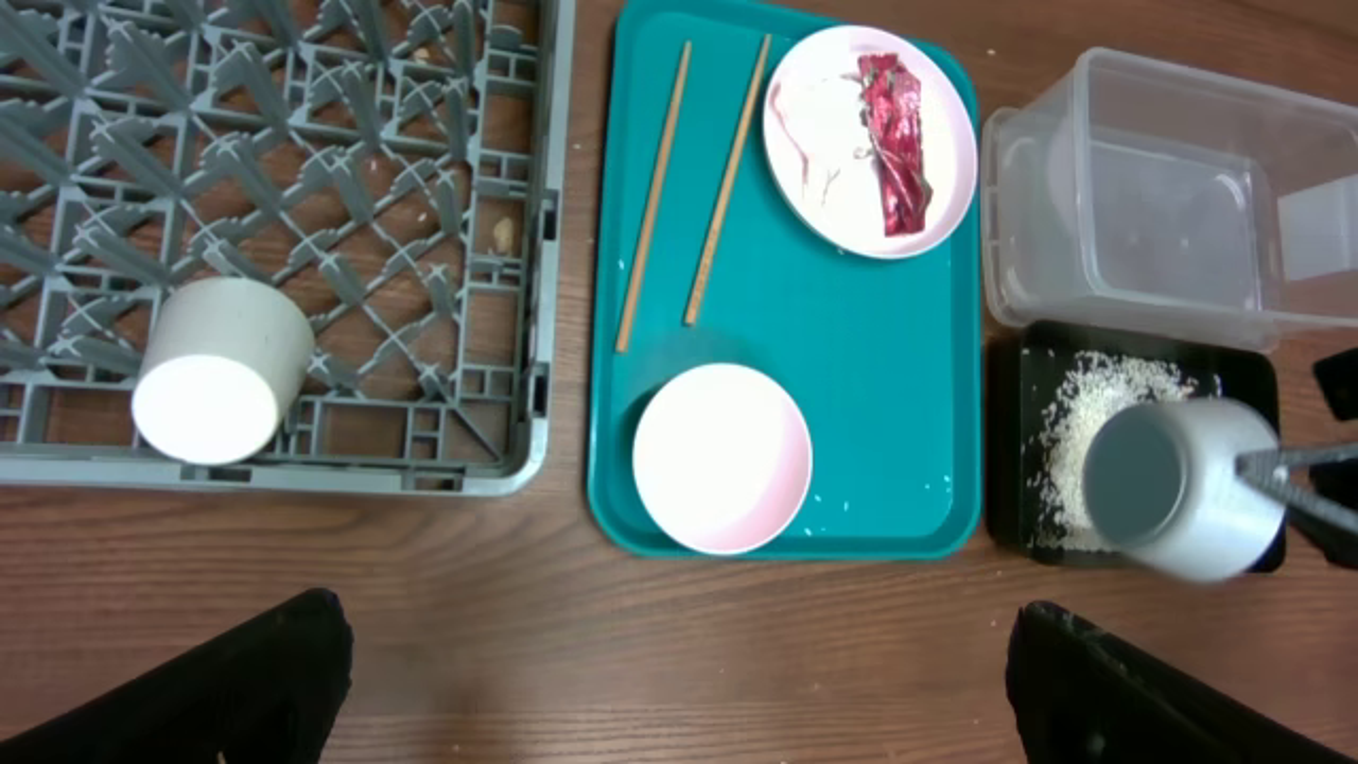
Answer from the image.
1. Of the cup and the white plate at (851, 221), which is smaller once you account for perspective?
The cup
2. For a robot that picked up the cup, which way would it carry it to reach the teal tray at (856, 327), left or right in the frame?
Right
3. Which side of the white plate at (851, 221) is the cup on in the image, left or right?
Left
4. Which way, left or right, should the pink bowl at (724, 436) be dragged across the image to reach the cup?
Left
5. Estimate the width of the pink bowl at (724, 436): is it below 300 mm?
Yes
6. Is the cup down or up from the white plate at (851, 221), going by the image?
Down
